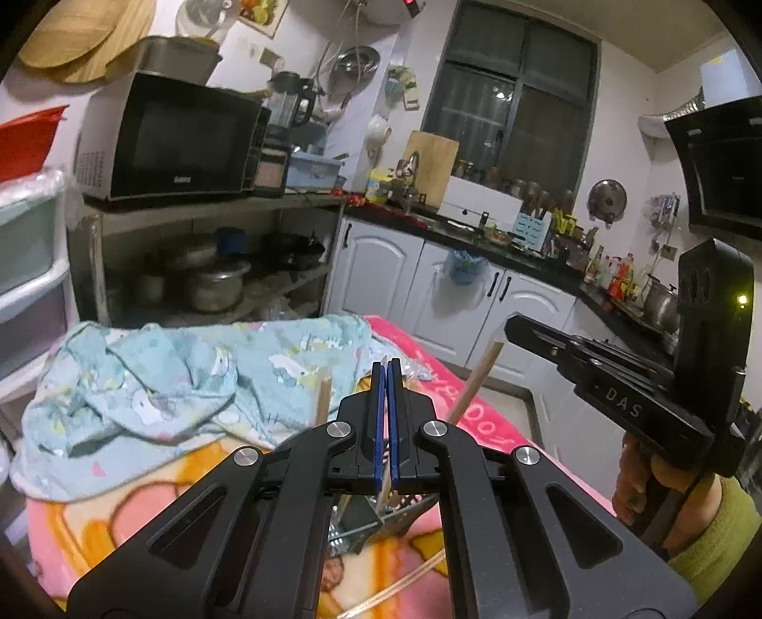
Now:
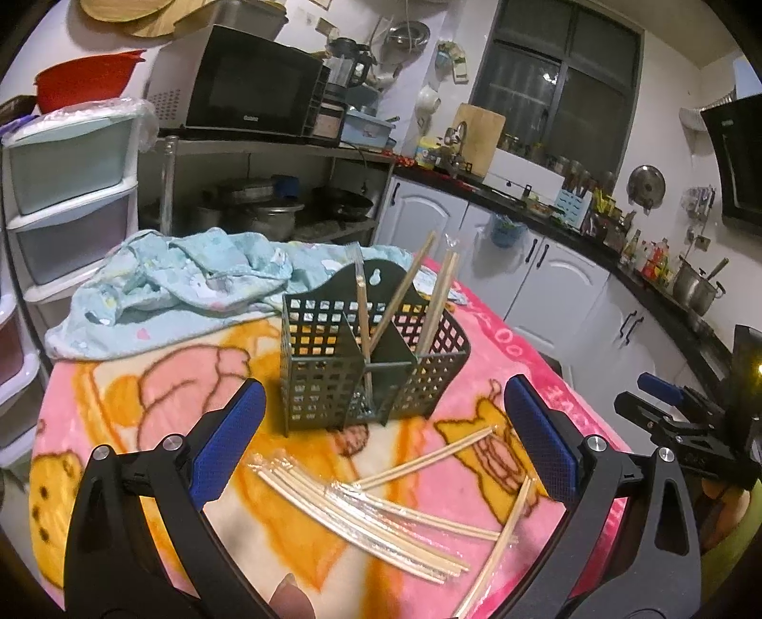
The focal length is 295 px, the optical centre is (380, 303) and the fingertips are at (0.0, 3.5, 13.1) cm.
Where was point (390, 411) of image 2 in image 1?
[364, 541]
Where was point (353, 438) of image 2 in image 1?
[329, 573]
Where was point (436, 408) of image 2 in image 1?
[411, 527]
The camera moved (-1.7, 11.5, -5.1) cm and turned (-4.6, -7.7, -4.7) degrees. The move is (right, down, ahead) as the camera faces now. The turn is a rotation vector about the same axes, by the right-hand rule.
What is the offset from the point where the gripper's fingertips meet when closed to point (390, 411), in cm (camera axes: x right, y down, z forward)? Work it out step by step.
Match in image 1: (364, 541)
Lens distortion: too large to triangulate
Depth ≈ 29.8 cm
Right of the camera ≈ 1.1 cm
Down from the camera ≈ 11.5 cm
Offset = (right, down, depth) − fingertips = (1.1, 11.5, 29.8) − (0.0, 3.5, 13.1) = (1.1, 8.0, 16.7) cm
Between the fingers? no
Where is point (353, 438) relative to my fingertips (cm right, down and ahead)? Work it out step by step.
Match in image 1: (329, 573)
Lens distortion: too large to triangulate
Depth ≈ 28.0 cm
Right of the camera ≈ -2.8 cm
Down from the camera ≈ 14.0 cm
Offset = (right, down, depth) − fingertips = (-2.8, 14.0, 28.0) − (0.0, 3.5, 13.1) = (-2.8, 10.5, 14.9) cm
Between the fingers? no
